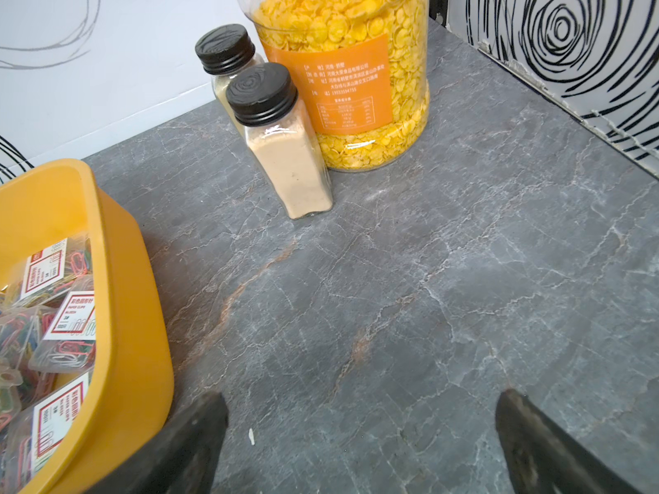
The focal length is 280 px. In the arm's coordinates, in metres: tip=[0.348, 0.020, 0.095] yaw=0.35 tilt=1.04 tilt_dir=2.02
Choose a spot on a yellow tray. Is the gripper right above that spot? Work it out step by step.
Yellow tray: at (49, 204)
Spot straight below the gripper: (386, 418)
Offset right in the picture ~ -0.286 m
Offset up in the picture ~ 0.148 m
Picture right, in the arm's axes = (cos(yaw), sin(yaw)) = (cos(0.35), sin(0.35)) = (0.939, 0.343)
Picture up, in the arm's axes = (-sin(yaw), cos(yaw)) = (-0.343, 0.939)
Move = offset right * picture right + offset up * picture up = -0.286 * (0.939, 0.343) + 0.148 * (-0.343, 0.939) = (-0.319, 0.041) m
Target = tip + move = (0.348, 0.020) + (-0.319, 0.041) = (0.029, 0.061) m
Length of the move = sqrt((-0.319)**2 + 0.041**2) = 0.322 m
Lined up (within 0.02 m)? 0.322 >= 0.02, so no
